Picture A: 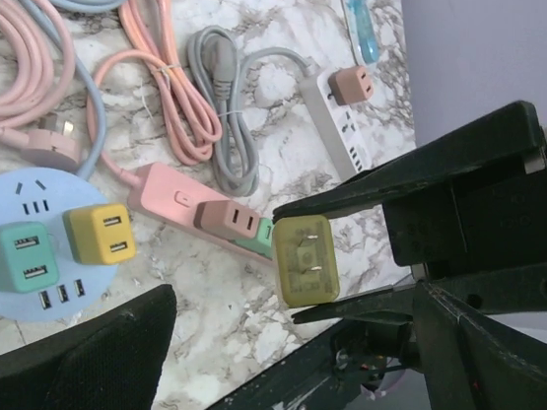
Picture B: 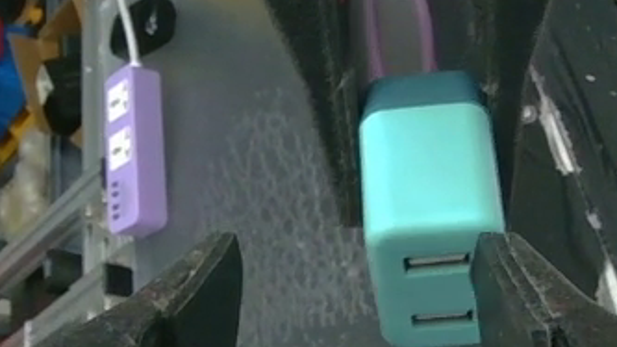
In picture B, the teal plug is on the right.
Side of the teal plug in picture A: left.
